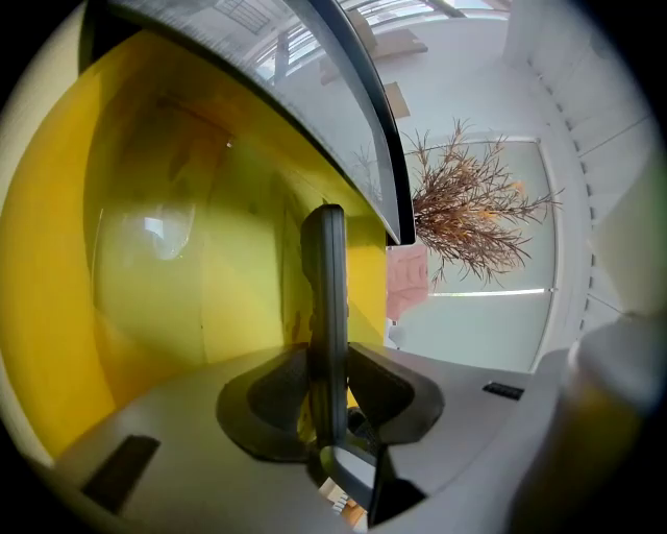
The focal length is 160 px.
the spot at pixel (443, 350) camera distance (meters) = 1.69
the spot at pixel (413, 330) range from camera (meters) = 1.88
the spot at pixel (444, 310) z-depth (meters) = 1.64
depth to the spot at pixel (415, 138) (meters) = 1.32
nearer to lens (the spot at pixel (447, 328) / the spot at pixel (403, 347)) = spot at pixel (447, 328)
